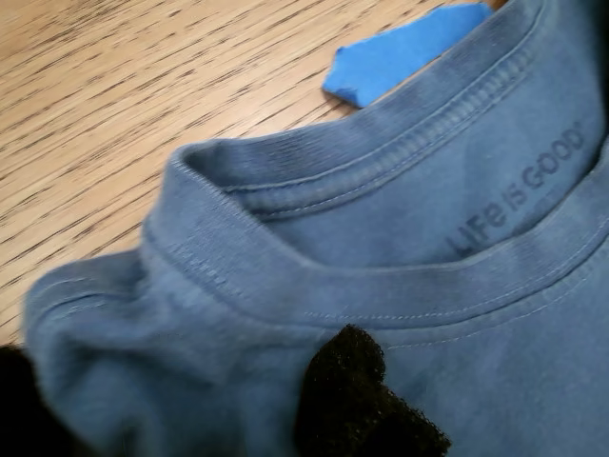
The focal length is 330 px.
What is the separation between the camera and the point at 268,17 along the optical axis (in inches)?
3.84

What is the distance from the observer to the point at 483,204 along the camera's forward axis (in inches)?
3.80

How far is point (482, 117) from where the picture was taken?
3.94 inches

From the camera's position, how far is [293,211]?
89mm

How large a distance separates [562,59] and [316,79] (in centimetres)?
8.3

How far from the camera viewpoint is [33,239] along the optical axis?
0.261 feet

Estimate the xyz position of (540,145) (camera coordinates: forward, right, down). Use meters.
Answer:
(0.101, 0.072, -0.025)

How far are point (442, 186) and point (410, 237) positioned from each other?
18 mm

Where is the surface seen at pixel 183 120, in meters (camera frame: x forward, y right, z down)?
(0.090, -0.034, -0.029)

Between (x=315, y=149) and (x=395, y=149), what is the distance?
2.4 cm

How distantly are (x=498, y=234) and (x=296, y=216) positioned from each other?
60 mm

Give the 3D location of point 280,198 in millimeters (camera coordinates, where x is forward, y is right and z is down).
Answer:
(88, -7, -8)

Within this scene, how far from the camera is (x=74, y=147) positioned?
8.4 cm

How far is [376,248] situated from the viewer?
3.61 inches

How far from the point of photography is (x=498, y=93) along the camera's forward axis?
0.334 ft

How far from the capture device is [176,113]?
0.294 feet
